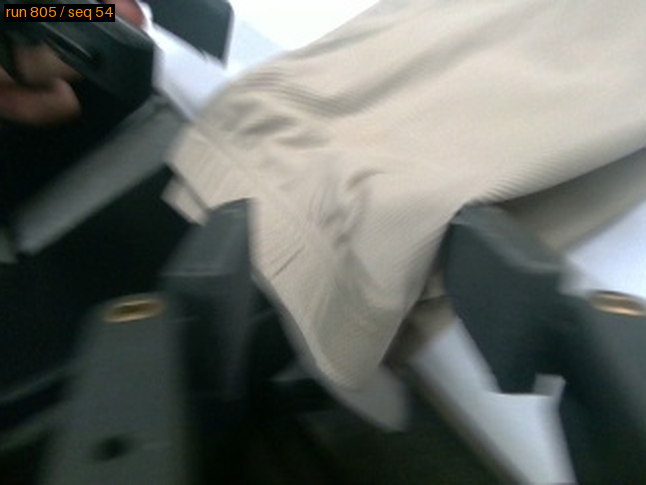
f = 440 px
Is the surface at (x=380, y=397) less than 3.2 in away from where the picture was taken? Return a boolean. False
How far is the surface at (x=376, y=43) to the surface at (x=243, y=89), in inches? ~2.7 in.
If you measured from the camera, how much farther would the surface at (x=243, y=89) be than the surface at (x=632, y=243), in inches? ~2.4 in.
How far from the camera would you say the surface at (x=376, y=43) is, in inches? ~8.2 in.
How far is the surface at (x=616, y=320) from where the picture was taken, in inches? ~2.7 in.
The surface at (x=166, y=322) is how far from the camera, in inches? ~2.7 in.
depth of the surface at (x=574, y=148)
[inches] ~5.5 in.
